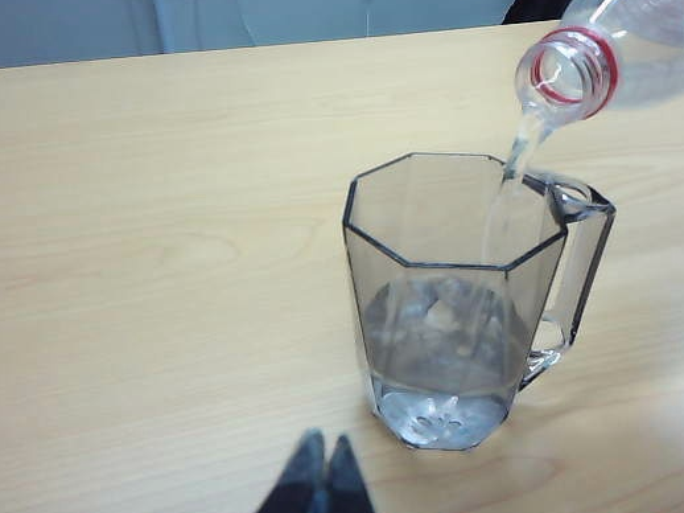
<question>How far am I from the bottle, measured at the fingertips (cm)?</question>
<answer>16.6 cm.</answer>
